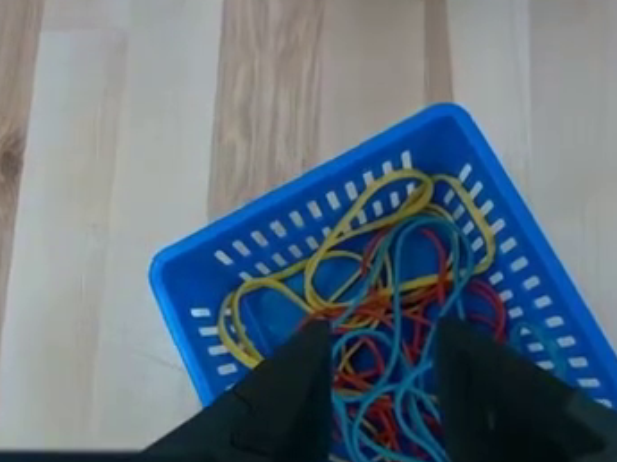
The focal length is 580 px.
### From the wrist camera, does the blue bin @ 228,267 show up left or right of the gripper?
Left.

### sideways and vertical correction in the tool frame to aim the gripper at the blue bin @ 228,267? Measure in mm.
49mm left / 23mm down.

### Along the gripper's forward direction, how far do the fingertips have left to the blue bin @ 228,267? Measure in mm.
~95mm.

